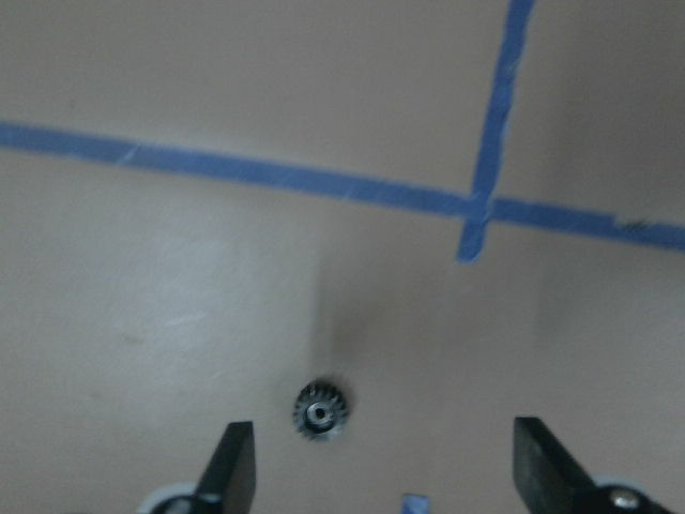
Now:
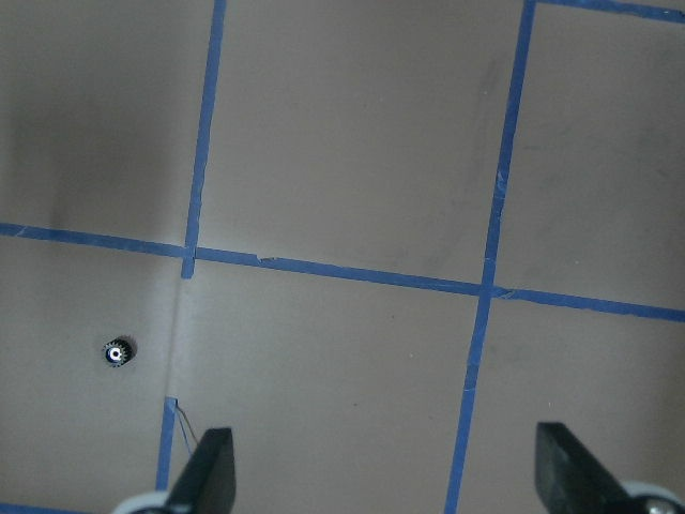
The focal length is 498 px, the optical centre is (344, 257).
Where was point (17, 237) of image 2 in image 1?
[118, 167]
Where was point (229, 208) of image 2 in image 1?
[564, 117]
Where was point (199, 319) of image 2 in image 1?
[483, 343]
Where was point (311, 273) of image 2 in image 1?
out of view
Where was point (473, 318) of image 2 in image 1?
out of view
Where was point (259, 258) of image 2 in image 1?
[619, 223]
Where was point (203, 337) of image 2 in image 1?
[488, 379]
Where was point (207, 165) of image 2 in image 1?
[525, 23]
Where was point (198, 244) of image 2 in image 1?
[493, 192]
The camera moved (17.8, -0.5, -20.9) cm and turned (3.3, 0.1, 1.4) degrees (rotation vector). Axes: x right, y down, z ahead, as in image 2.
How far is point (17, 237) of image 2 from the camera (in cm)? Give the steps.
In image 1: (118, 167)
Lens distortion: small
With the camera's turn undone = (118, 167) rotated by (-3.3, -0.1, -1.4) degrees = (117, 202)
Disparity in x = 117 - 17 = 100 px
Pixels from centre = 117 - 344 = -227 px
Depth = (focal length * move right - pixels from centre * move ahead) / disparity = (498 * 17.8 - (-227) * (-20.9)) / 100 = (8864.4 - 4744.3) / 100 = 4120.1 / 100 = 41.2 cm
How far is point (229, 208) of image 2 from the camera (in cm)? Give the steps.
In image 1: (564, 117)
Lens distortion: small
With the camera's turn undone = (564, 117) rotated by (-3.3, -0.1, -1.4) degrees = (557, 142)
Disparity in x = 557 - 229 = 328 px
Pixels from centre = 557 - 344 = 213 px
Depth = (focal length * move right - pixels from centre * move ahead) / disparity = (498 * 17.8 - 213 * (-20.9)) / 328 = (8864.4 - (-4451.7)) / 328 = 13316.1 / 328 = 40.6 cm
